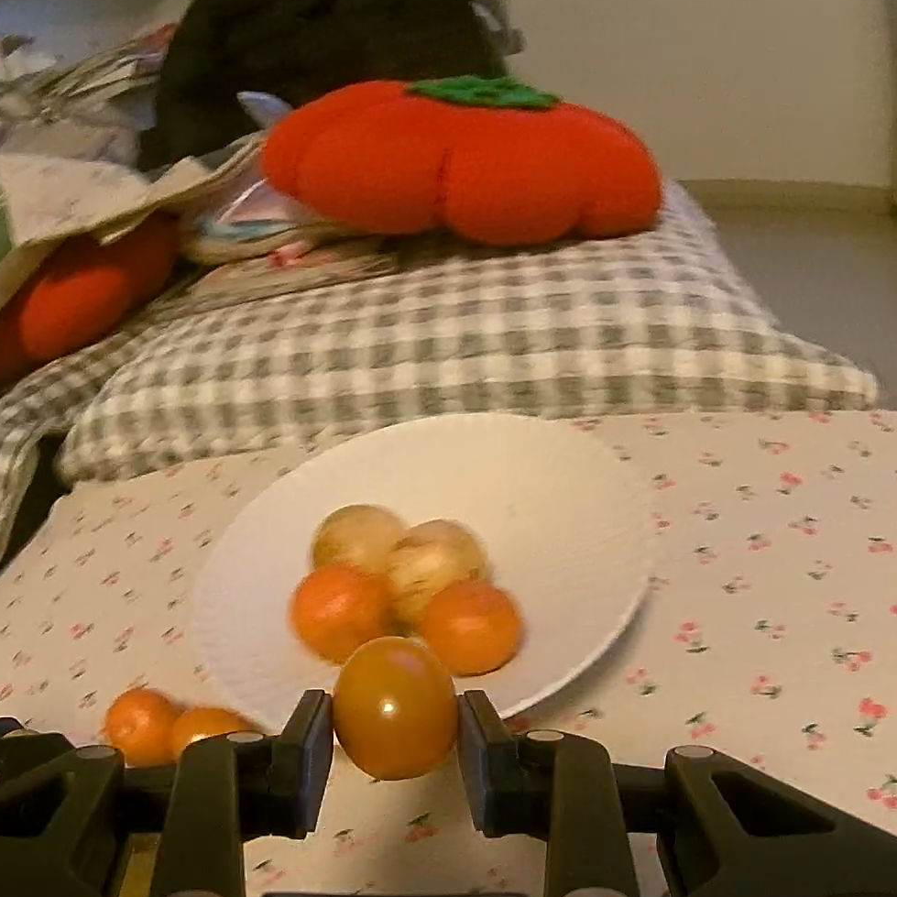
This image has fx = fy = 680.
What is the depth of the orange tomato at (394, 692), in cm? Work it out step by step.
Physical span ~ 3.1 cm
Opposite edges: (394, 636), (394, 780)
Apparent span = 780 - 636 = 144 px
Depth = focal length * physical span / apparent span = 680 * 3.1 / 144 = 14.6 cm
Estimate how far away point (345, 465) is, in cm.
37.3
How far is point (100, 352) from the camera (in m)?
0.627
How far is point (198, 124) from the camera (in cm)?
94.7
